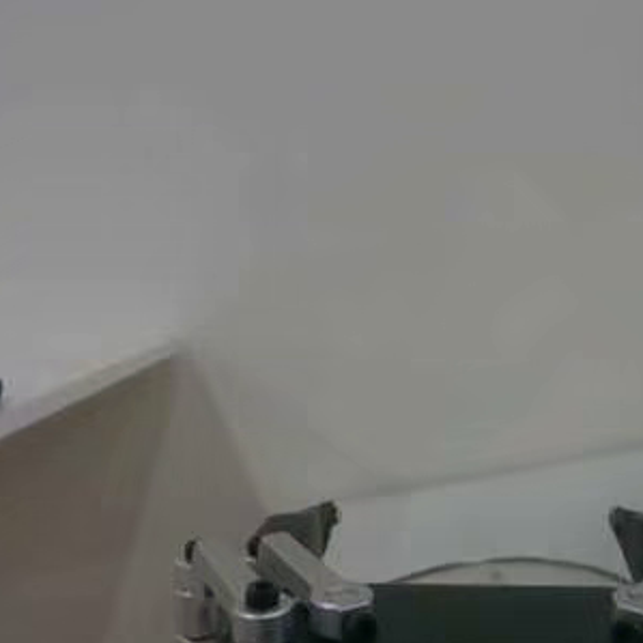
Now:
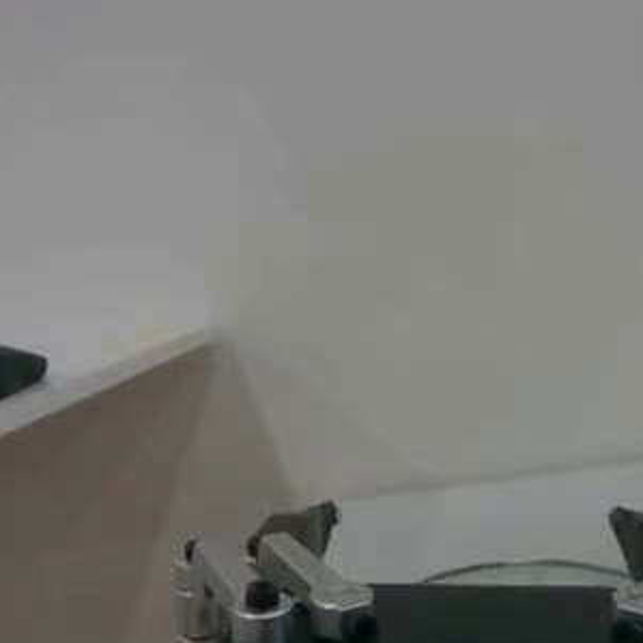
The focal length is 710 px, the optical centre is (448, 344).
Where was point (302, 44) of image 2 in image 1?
[250, 54]
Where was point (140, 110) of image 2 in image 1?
[90, 125]
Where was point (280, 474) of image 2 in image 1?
[249, 481]
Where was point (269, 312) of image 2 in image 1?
[230, 323]
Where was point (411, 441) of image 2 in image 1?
[377, 445]
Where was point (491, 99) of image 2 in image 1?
[441, 104]
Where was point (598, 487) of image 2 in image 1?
[561, 481]
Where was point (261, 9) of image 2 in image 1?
[207, 20]
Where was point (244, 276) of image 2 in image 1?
[202, 287]
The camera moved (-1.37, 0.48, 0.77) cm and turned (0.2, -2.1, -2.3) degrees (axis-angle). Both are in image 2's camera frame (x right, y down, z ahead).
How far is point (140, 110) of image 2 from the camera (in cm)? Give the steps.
Match in image 1: (90, 125)
Lens distortion: small
Without the rotation = (90, 125) rotated by (-0.2, 2.1, 2.3) degrees = (131, 118)
Disparity in x = 131 - 140 = -9 px, too small to triangulate
Depth ~ 69.8 cm
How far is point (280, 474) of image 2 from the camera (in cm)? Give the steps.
Match in image 1: (249, 481)
Lens distortion: small
Without the rotation = (249, 481) rotated by (-0.2, 2.1, 2.3) degrees = (271, 475)
Disparity in x = 271 - 280 = -9 px, too small to triangulate
Depth ~ 77.1 cm
